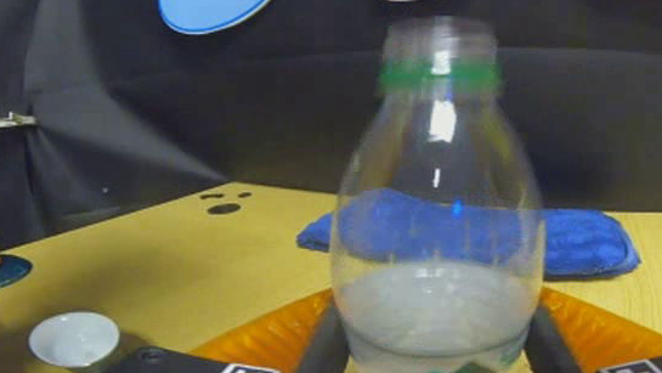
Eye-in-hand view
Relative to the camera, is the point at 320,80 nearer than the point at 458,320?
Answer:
No.
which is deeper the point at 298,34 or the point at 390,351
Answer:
The point at 298,34 is more distant.
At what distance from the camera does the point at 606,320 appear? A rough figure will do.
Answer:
I'd say 96 millimeters.
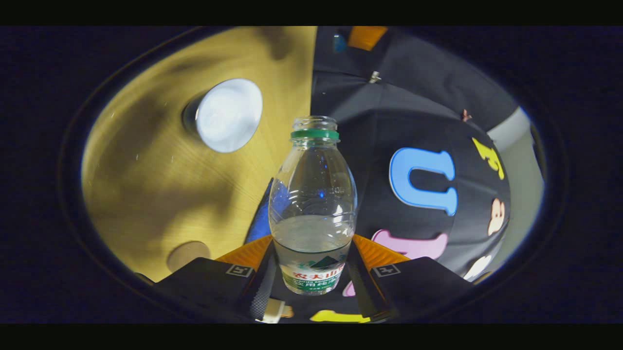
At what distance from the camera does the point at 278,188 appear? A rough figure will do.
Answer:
I'd say 104 millimeters.
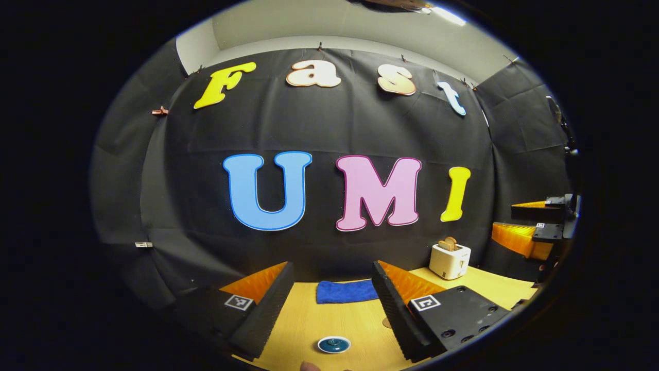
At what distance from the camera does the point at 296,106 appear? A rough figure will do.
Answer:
I'd say 564 millimeters.
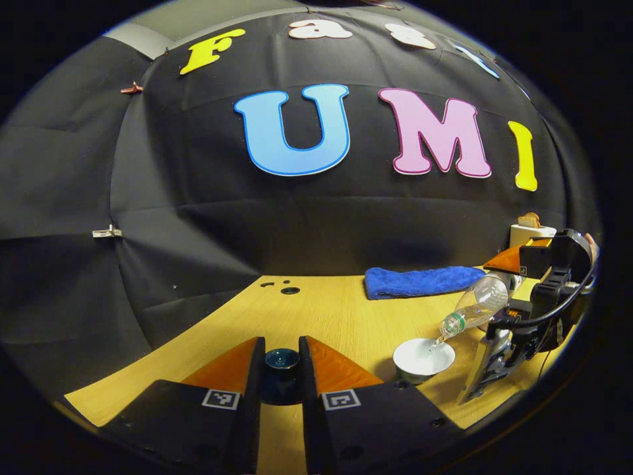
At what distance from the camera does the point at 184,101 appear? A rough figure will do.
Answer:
I'd say 462 millimeters.
